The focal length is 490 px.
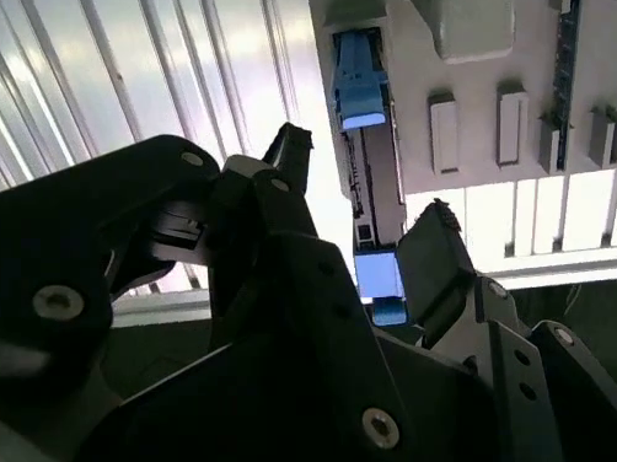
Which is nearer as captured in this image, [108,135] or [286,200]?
[286,200]

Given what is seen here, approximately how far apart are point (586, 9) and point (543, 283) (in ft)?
0.751

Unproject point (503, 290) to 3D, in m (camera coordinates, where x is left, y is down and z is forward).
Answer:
(-0.049, 0.015, 0.120)

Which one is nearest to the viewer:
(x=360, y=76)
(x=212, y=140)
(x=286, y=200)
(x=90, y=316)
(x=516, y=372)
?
(x=90, y=316)

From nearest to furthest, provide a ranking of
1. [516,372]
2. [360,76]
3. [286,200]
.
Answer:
[516,372] → [286,200] → [360,76]

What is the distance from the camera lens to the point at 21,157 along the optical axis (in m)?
0.393

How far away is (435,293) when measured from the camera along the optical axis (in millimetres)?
126

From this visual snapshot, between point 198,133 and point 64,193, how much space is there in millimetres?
301

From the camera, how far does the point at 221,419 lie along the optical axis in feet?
0.215

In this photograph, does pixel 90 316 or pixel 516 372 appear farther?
pixel 516 372

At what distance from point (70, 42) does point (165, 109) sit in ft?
0.247

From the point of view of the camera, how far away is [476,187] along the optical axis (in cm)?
37.6

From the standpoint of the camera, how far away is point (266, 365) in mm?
75

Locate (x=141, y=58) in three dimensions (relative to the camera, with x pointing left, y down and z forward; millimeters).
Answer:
(116, -121, 341)

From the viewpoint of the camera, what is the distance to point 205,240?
0.105 m

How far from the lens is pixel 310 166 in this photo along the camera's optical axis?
0.378 meters

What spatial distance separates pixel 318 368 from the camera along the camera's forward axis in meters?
0.069

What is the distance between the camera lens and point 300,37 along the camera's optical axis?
32.5 cm

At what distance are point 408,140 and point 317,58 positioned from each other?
8.6 centimetres

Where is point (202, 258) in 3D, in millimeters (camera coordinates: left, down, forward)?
(23, 6, 107)

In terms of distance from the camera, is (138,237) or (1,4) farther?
(1,4)

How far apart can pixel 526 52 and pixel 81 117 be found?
32.1 cm

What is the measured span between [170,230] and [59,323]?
0.041 metres
